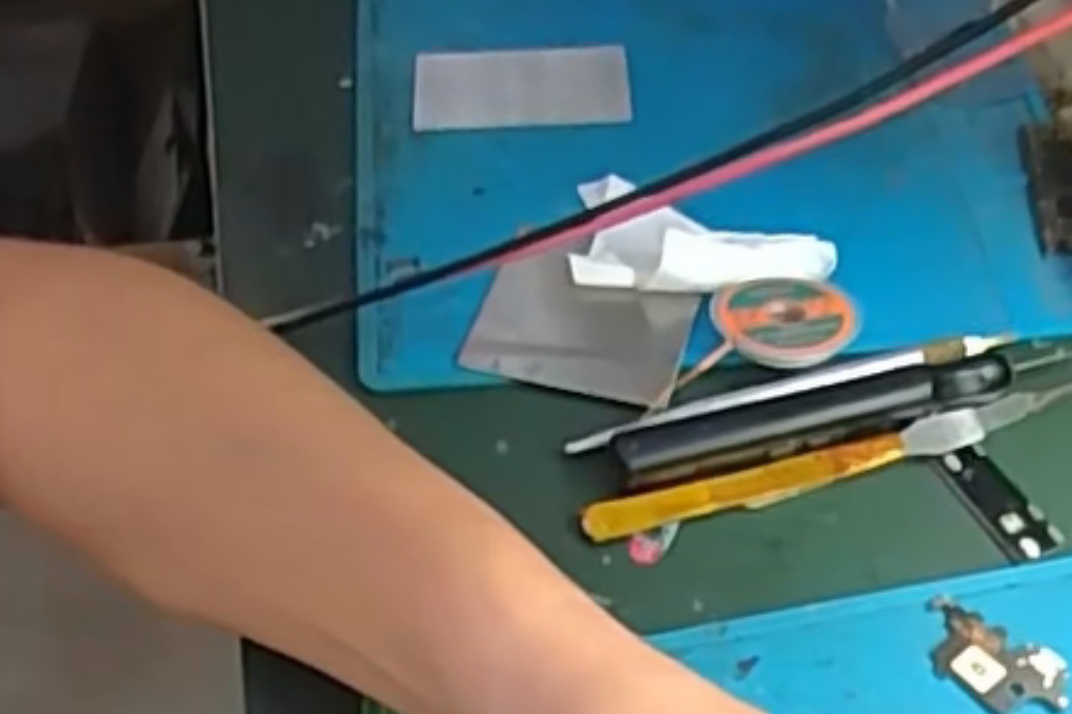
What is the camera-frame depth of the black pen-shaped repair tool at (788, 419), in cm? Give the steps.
Edge pixels: (617, 464), (1012, 374)
True size parallel to the image plane: about 12.0 cm
Size in pixels = sqrt((1012 - 617)^2 + (464 - 374)^2) = 405 px
Focal length: about 1360 px
Distance from the camera = focal length * true size / size in pixels = 1360 * 12.0 / 405 = 40.3 cm
